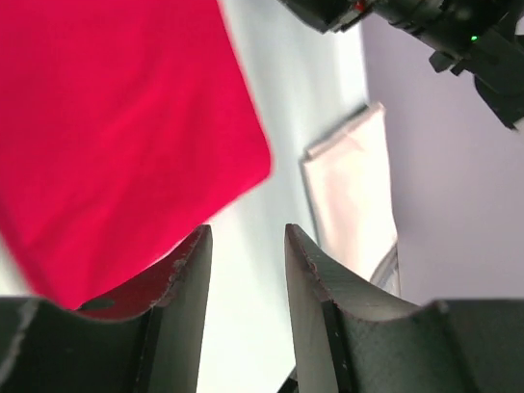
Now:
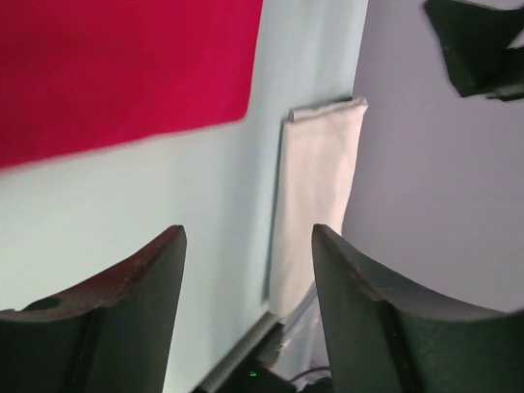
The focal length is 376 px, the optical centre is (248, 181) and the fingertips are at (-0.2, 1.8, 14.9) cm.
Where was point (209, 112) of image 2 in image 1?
[239, 179]
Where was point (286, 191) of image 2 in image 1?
[320, 214]
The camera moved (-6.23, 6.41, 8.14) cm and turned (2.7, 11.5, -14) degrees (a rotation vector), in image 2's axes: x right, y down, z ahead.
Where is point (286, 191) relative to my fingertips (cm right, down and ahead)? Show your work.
In image 1: (320, 214)
Lens distortion: small
Corrected for the turn = (320, 214) rotated by (-2.7, -11.5, 14) degrees = (232, 238)
Shift in x = 232 - 286 = -54 px
Pixels from centre = 232 - 248 = -16 px
Depth = (focal length * move right - pixels from centre * move ahead) / shift = (376 * (-6.23) - (-16) * 8.14) / (-54) = (-2342.48 - (-130.24)) / (-54) = -2212.24 / (-54) = 41.0 cm
Right of the camera = (x - centre x) * depth / focal length = (286 - 248) * 41.0 / 376 = 4.1 cm
Down from the camera = (y - centre y) * depth / focal length = (191 - 181) * 41.0 / 376 = 1.1 cm
From the fingertips = (right, down, depth) - fingertips = (4.1, 1.1, 41.0) - (-0.2, 1.8, 14.9) = (4.3, -0.7, 26.1) cm
Would closing now pinch that exact spot? no
